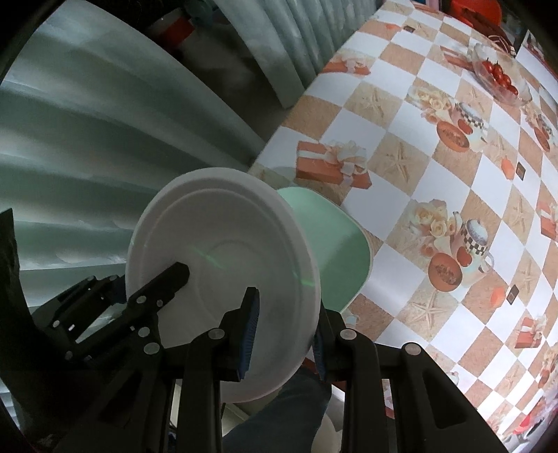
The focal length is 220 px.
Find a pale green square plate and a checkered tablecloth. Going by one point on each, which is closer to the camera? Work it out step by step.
Pale green square plate: at (335, 244), depth ≈ 22.6 cm
Checkered tablecloth: at (436, 174), depth ≈ 20.1 cm
Compare the depths: 20.1 < 22.6
Closer: checkered tablecloth
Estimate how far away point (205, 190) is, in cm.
11.8
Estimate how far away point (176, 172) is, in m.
0.54
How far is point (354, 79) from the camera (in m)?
0.23
